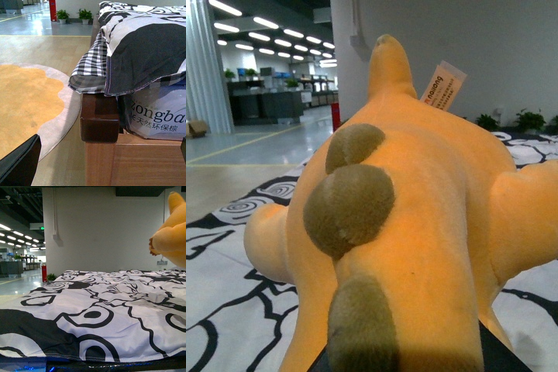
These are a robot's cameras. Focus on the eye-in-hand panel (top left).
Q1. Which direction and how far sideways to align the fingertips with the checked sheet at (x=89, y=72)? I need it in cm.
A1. Left by 1.6 cm

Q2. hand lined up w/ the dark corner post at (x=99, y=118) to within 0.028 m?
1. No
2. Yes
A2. 1

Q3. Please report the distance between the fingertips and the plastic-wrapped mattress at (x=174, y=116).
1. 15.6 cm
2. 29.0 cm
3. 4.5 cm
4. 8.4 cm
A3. 1

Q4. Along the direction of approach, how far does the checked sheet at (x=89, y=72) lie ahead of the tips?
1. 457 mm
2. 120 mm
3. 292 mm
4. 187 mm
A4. 4

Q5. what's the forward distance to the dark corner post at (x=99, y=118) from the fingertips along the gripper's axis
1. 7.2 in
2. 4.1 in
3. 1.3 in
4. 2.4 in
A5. 2

